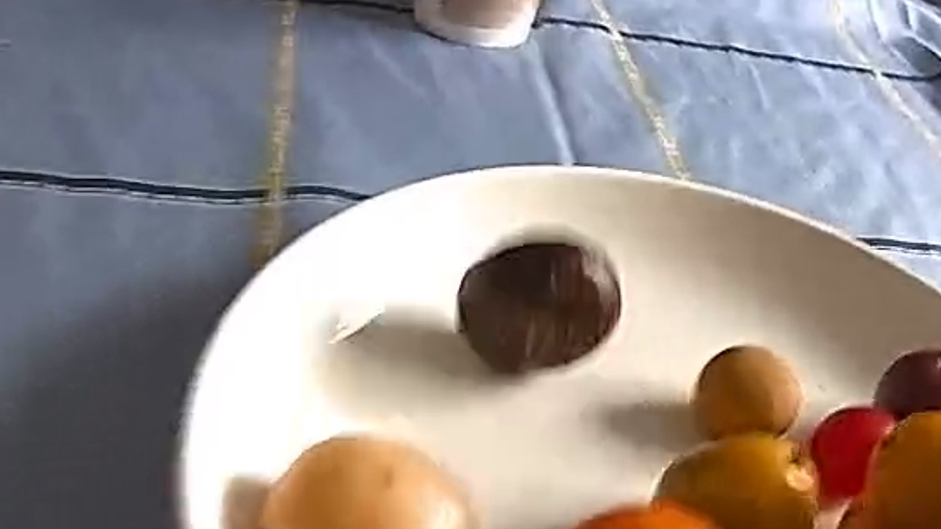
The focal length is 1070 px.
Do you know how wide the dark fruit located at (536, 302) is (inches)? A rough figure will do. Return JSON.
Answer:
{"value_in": 2}
